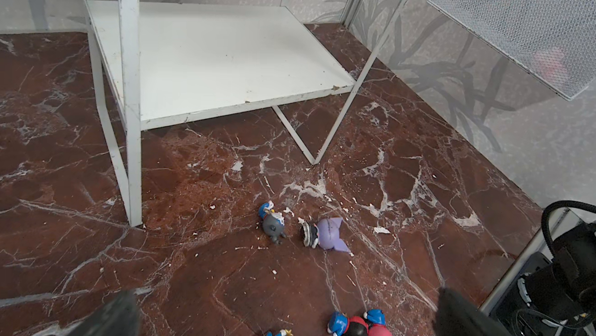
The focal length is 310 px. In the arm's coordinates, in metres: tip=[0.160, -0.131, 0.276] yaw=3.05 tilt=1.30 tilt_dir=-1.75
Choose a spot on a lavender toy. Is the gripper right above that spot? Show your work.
Lavender toy: pixel (320, 234)
Where the gripper would land: below the picture
Error right in the picture ≈ 0.126 m
Error up in the picture ≈ 0.178 m
Picture right, in the arm's axes = (cos(yaw), sin(yaw)) = (cos(3.05), sin(3.05)) = (-0.996, 0.091)
Picture up, in the arm's axes = (-sin(yaw), cos(yaw)) = (-0.091, -0.996)
Move = error right · picture right + error up · picture up = 0.126 · (-0.996, 0.091) + 0.178 · (-0.091, -0.996) = (-0.142, -0.166) m
Goal = tip + move = (0.160, -0.131) + (-0.142, -0.166) = (0.018, -0.297) m
Length of the move = √((-0.142)² + (-0.166)²) = 0.218 m
Lined up (within 0.02 m)? 0.218 ≥ 0.02, so no
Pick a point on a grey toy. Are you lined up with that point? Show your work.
Grey toy: pixel (272, 219)
Where the gripper would land: below the picture
Error right in the picture ≈ 0.058 m
Error up in the picture ≈ 0.186 m
Picture right, in the arm's axes = (cos(yaw), sin(yaw)) = (cos(3.05), sin(3.05)) = (-0.996, 0.091)
Picture up, in the arm's axes = (-sin(yaw), cos(yaw)) = (-0.091, -0.996)
Move = error right · picture right + error up · picture up = 0.058 · (-0.996, 0.091) + 0.186 · (-0.091, -0.996) = (-0.075, -0.180) m
Goal = tip + move = (0.160, -0.131) + (-0.075, -0.180) = (0.085, -0.311) m
Length of the move = √((-0.075)² + (-0.180)²) = 0.195 m
Lined up (within 0.02 m)? 0.195 ≥ 0.02, so no
